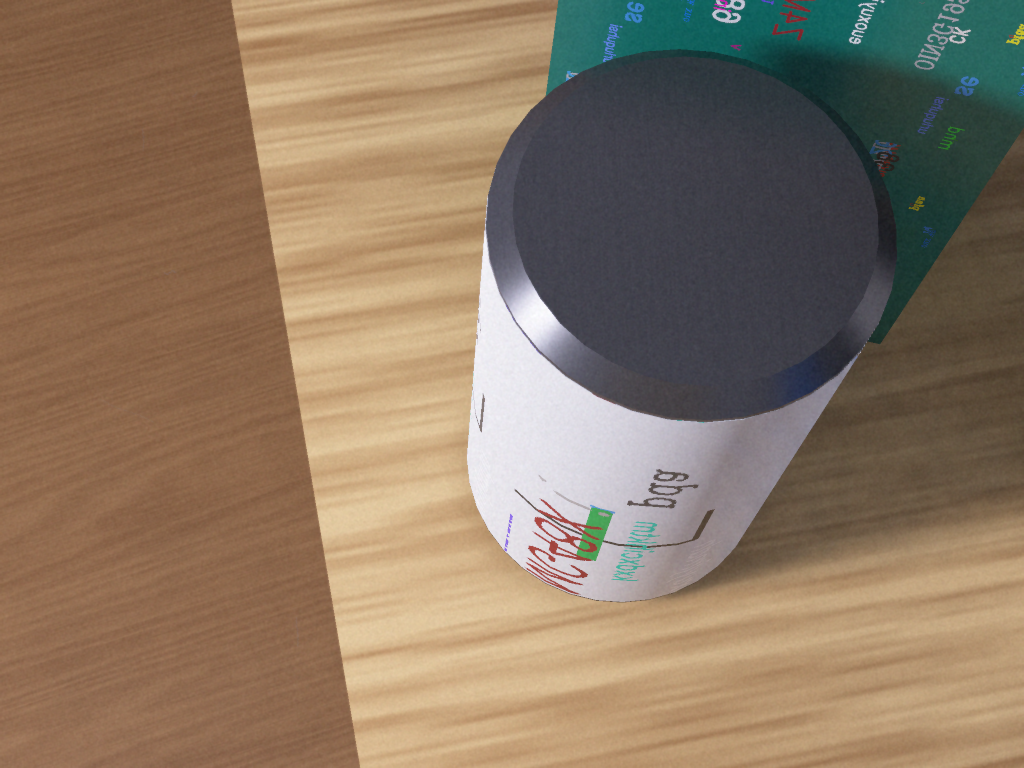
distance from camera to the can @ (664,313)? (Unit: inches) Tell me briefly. Roughly 10.0 inches from the viewpoint.
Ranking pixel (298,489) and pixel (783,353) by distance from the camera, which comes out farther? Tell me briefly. Farther: pixel (298,489)
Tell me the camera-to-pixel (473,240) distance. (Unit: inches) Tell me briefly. I'd say 15.4 inches.
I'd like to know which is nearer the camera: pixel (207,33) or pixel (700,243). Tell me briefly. Pixel (700,243) is nearer.
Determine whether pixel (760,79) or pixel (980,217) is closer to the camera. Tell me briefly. I'd say pixel (760,79).
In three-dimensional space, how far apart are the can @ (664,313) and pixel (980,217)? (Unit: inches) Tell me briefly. They're about 6.9 inches apart.
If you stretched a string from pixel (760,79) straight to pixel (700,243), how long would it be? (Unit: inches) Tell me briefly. Roughly 1.3 inches.
